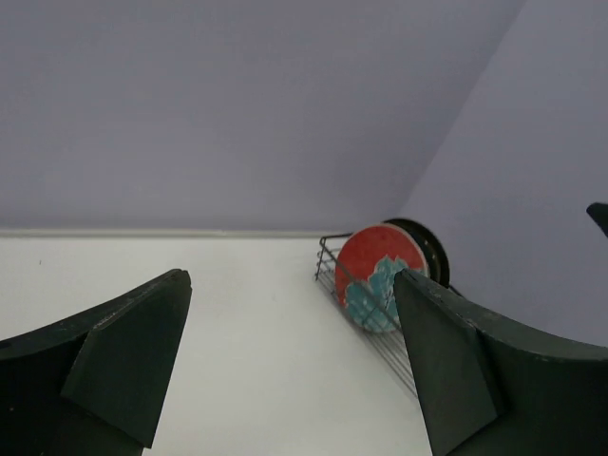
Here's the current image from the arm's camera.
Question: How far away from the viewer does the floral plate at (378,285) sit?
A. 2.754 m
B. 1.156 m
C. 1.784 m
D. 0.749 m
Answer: D

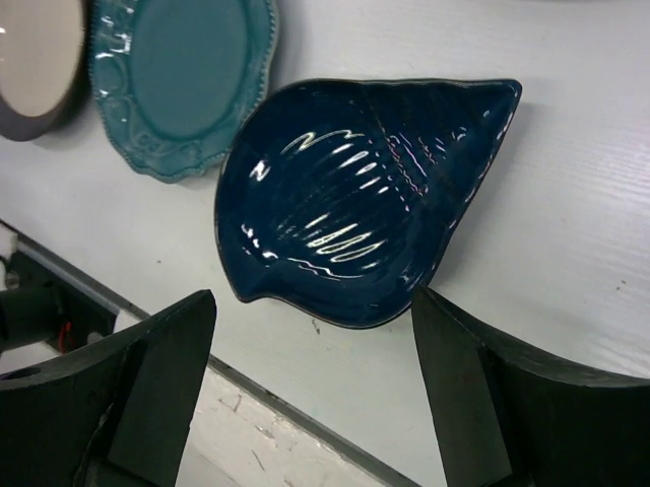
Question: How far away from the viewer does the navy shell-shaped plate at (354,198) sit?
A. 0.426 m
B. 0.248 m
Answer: B

